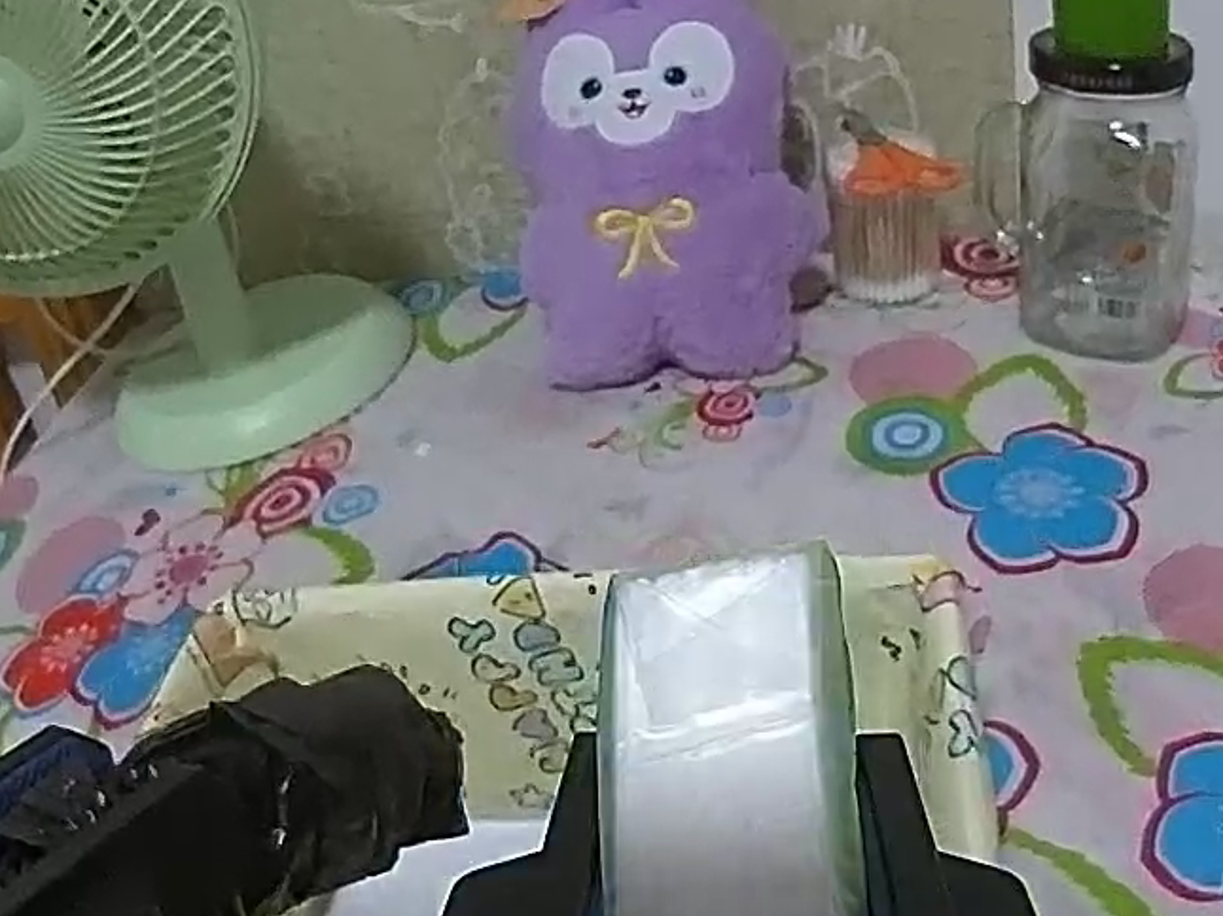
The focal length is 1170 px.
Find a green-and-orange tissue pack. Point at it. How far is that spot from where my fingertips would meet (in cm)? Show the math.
Where the fingertips would meet: at (741, 799), depth ≈ 12.9 cm
Green-and-orange tissue pack: at (724, 809), depth ≈ 9.7 cm
Forward = object depth - fingertip depth = 9.7 - 12.9 = -3.2 cm
Right of the fingertips ≈ -0.2 cm
Down from the fingertips ≈ -0.8 cm
Distance = √(forward² + right² + down²) = √((-3.2)² + (-0.2)² + (-0.8)²) = 3.3 cm
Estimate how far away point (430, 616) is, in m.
0.286
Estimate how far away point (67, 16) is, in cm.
37.0
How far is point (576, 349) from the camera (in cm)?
53.3
